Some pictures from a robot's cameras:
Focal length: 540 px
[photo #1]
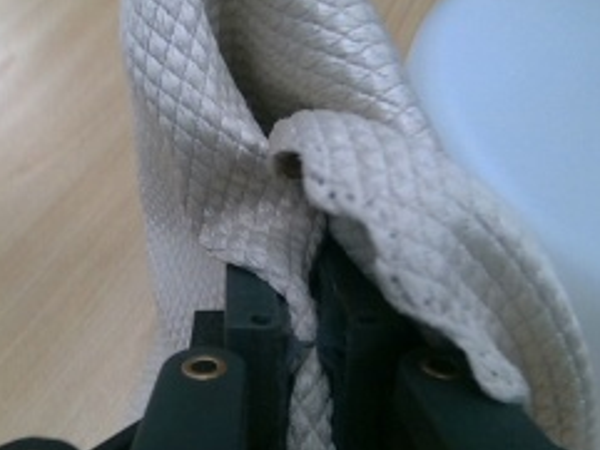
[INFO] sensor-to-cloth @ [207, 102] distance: 8cm.
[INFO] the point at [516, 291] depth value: 7cm.
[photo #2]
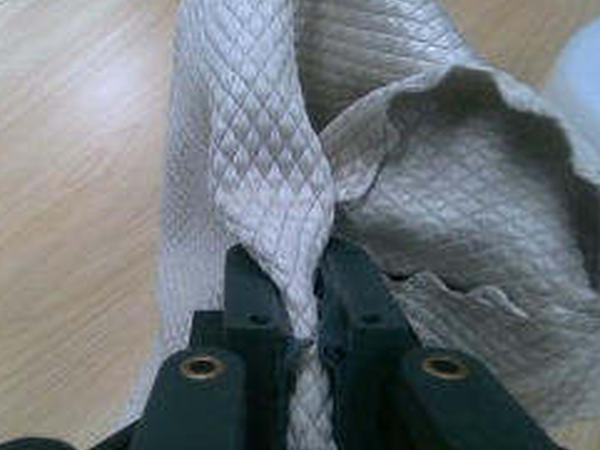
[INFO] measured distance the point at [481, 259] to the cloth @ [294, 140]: 5cm.
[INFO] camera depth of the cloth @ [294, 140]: 10cm.
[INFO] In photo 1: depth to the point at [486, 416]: 6cm.
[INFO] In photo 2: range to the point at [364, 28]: 12cm.
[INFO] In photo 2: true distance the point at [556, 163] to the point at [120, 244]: 20cm.
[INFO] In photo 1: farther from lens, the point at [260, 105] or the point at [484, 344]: The point at [260, 105].
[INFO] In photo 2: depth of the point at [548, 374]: 11cm.
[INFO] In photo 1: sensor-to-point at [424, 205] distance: 7cm.
